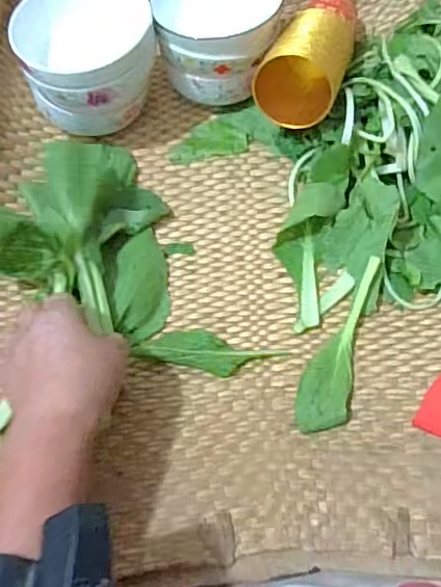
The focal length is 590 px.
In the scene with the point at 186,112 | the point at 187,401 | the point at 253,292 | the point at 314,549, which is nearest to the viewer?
the point at 314,549

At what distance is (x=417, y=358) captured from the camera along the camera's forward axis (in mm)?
476

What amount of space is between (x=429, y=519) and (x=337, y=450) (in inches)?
2.73

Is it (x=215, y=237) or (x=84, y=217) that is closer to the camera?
(x=84, y=217)

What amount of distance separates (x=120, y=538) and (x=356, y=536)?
0.143 meters

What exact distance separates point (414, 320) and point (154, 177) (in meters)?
0.275

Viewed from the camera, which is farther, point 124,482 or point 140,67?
point 140,67

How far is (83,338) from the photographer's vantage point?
15.14 inches

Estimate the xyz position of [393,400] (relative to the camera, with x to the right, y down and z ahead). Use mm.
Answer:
(127, 76, 455)

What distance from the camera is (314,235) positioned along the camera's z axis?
20.57 inches

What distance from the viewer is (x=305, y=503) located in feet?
1.306

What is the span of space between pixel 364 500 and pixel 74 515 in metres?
0.200

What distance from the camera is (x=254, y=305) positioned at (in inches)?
19.86

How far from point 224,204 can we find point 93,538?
1.143ft

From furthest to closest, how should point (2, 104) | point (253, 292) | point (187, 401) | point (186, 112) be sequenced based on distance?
point (186, 112)
point (2, 104)
point (253, 292)
point (187, 401)

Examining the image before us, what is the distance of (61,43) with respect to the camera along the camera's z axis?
54.7 centimetres

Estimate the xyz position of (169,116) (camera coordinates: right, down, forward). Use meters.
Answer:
(-0.056, -0.193, 0.622)

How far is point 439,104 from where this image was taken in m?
0.510

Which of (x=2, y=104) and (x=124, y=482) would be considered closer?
(x=124, y=482)

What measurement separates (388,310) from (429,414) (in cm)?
9.6

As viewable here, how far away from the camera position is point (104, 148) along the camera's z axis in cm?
58.7

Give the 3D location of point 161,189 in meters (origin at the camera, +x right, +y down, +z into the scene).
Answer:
(-0.058, -0.103, 0.569)

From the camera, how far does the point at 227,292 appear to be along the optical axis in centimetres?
51.3
